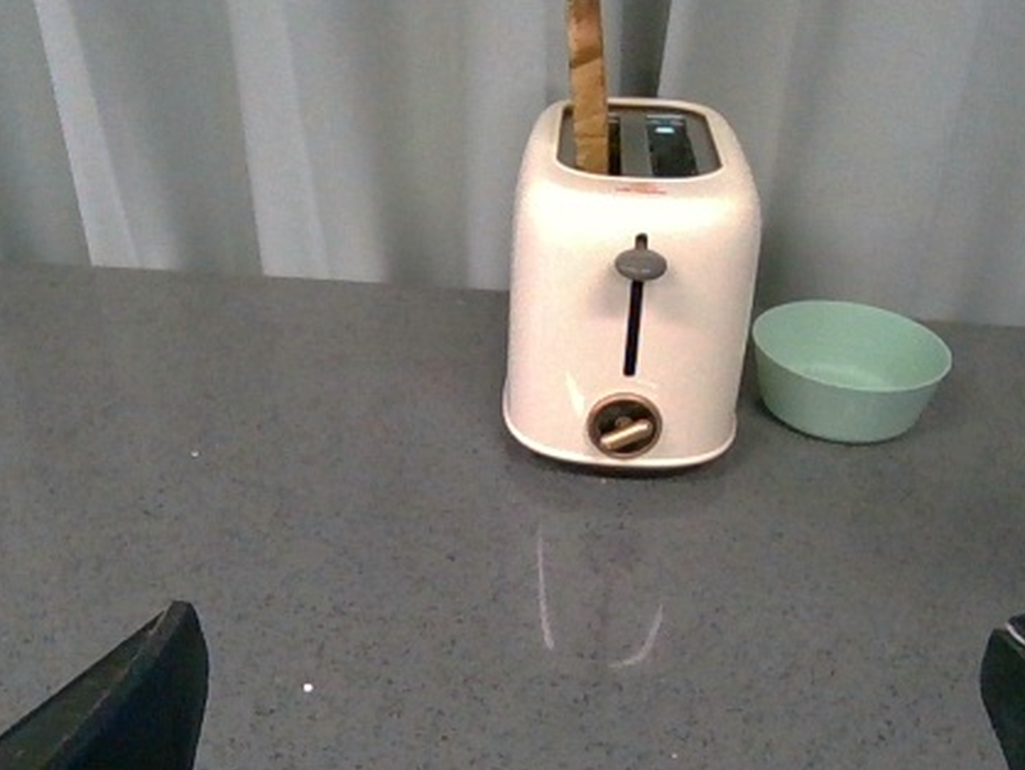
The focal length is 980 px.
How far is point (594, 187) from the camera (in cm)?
48.7
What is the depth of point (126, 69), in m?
0.716
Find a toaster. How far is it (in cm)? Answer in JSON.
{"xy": [633, 258], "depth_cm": 46.6}
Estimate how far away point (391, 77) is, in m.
0.715
